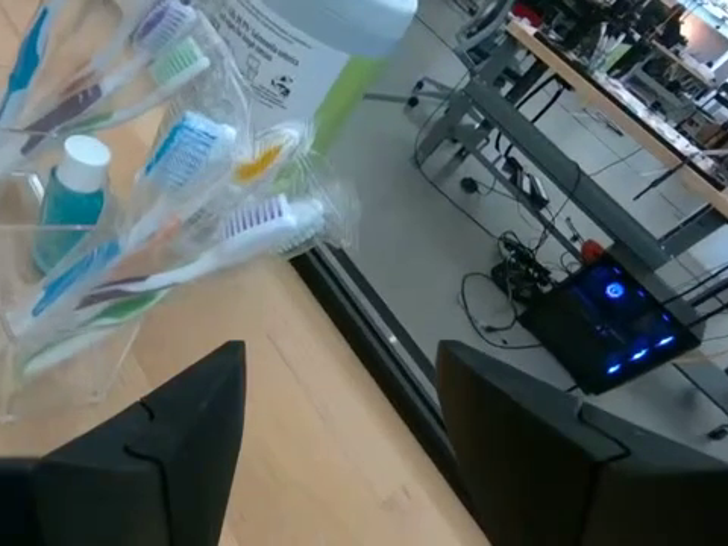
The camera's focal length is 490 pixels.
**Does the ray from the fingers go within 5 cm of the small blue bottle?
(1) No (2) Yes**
(1)

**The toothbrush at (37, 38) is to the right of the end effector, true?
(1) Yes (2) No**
(2)

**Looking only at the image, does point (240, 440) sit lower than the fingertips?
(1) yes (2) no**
(1)

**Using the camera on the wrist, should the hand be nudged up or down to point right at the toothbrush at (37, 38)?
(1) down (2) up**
(2)

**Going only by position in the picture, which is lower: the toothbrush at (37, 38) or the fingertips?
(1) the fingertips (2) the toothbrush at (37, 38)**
(1)

